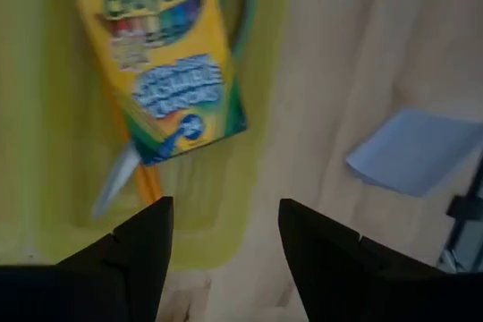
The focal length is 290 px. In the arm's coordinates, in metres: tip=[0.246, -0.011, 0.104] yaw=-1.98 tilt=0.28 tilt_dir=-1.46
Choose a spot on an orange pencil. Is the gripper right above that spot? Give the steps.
Orange pencil: pixel (147, 177)
Spot straight below the gripper: (182, 158)
Gap right in the picture: about -0.027 m
Gap up in the picture: about -0.013 m
Picture right, in the arm's axes = (cos(yaw), sin(yaw)) = (cos(-1.98), sin(-1.98)) = (-0.398, -0.917)
Picture up, in the arm's axes = (-sin(yaw), cos(yaw)) = (0.917, -0.398)
Move = gap right * picture right + gap up * picture up = -0.027 * (-0.398, -0.917) + (-0.013) * (0.917, -0.398) = (-0.001, 0.030) m
Target = tip + move = (0.246, -0.011) + (-0.001, 0.030) = (0.245, 0.019) m
Length of the move = sqrt((-0.001)^2 + 0.030^2) = 0.030 m
Lined up (within 0.02 m)? 0.030 >= 0.02, so no
